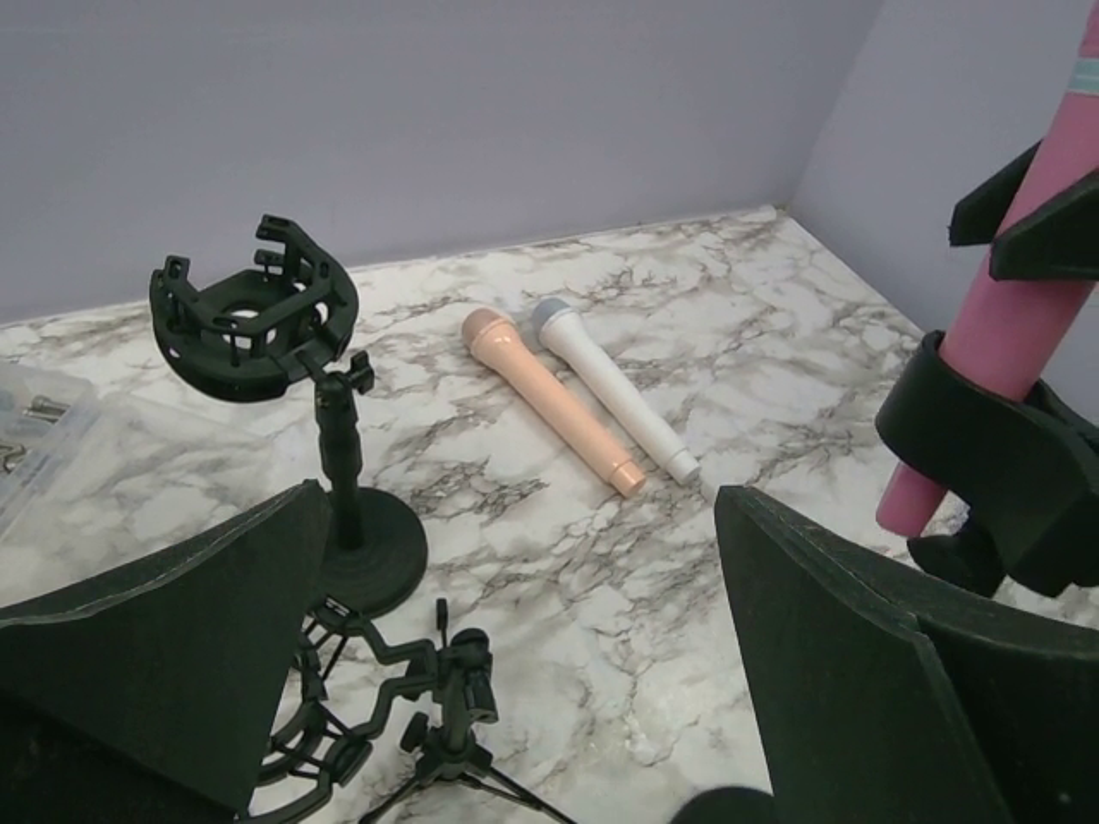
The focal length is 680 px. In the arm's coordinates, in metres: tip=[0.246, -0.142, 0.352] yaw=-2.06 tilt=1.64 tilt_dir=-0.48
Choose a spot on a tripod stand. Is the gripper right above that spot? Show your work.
Tripod stand: at (452, 756)
Going straight down, the gripper lands: below the picture
Offset right in the picture ≈ -0.003 m
Offset up in the picture ≈ 0.029 m
Picture right, in the arm's axes = (cos(yaw), sin(yaw)) = (cos(-2.06), sin(-2.06)) = (-0.470, -0.883)
Picture up, in the arm's axes = (-sin(yaw), cos(yaw)) = (0.883, -0.470)
Move = offset right × picture right + offset up × picture up = -0.003 × (-0.470, -0.883) + 0.029 × (0.883, -0.470) = (0.027, -0.011) m
Target = tip + move = (0.246, -0.142) + (0.027, -0.011) = (0.273, -0.153) m
Length of the move = √(0.027² + (-0.011)²) = 0.029 m
Lined up (within 0.02 m)? 0.029 ≥ 0.02, so no
